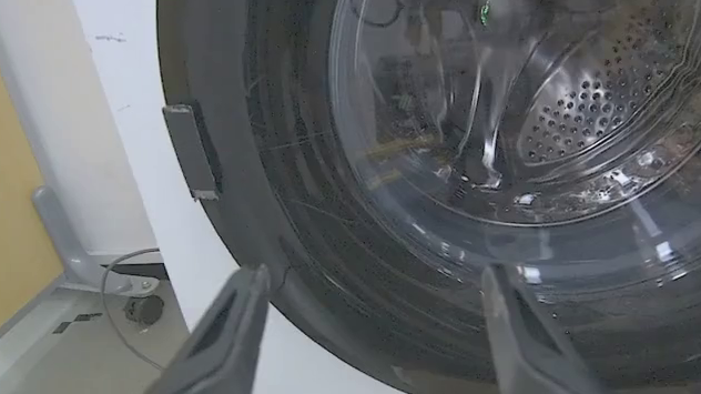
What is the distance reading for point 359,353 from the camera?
15.36 inches

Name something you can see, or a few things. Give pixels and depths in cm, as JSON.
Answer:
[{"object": "washing machine door", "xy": [258, 142], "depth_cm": 34.4}]

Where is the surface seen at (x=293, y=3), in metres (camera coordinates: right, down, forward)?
(-0.033, -0.109, 0.323)

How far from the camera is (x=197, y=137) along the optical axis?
328 mm

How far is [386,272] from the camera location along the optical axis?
15.11 inches

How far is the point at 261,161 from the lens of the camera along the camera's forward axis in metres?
0.348

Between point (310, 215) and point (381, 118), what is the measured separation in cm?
8.2

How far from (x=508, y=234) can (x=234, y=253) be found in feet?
0.660

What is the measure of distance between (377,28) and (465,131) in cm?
9.4

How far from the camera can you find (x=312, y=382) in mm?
457

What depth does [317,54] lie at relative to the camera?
1.132ft

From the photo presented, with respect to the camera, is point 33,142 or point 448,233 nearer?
point 448,233

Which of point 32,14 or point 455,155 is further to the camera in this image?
point 32,14

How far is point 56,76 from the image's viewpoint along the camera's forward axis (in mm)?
956

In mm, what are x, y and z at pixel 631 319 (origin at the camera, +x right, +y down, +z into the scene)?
(195, 85, 357)

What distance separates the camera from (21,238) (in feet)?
3.171

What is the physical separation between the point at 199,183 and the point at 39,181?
812mm

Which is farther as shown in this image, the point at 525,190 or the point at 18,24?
the point at 18,24
